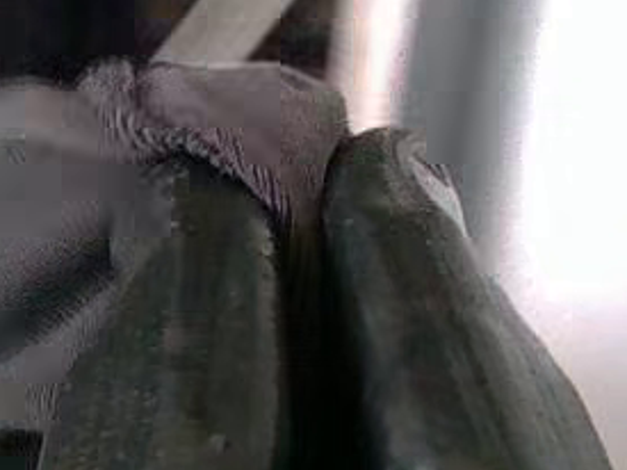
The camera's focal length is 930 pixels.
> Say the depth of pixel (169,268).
Maybe 6.8 cm.
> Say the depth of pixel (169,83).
Maybe 9.5 cm.
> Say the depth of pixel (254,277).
Maybe 6.8 cm.
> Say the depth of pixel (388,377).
Maybe 6.4 cm.
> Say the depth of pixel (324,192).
Maybe 8.3 cm.
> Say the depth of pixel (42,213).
Maybe 9.6 cm.
